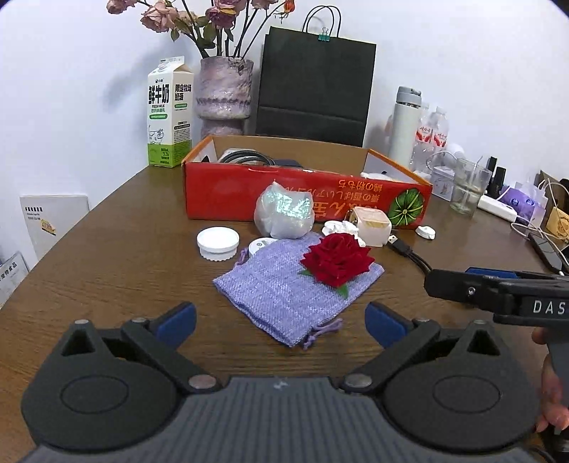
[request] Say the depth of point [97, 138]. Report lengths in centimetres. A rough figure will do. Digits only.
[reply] 62
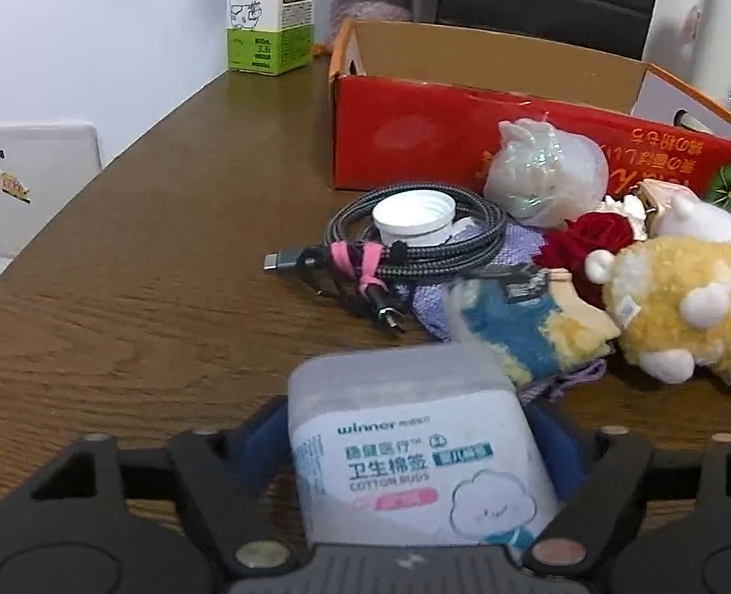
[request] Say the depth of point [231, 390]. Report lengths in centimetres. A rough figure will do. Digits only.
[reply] 18
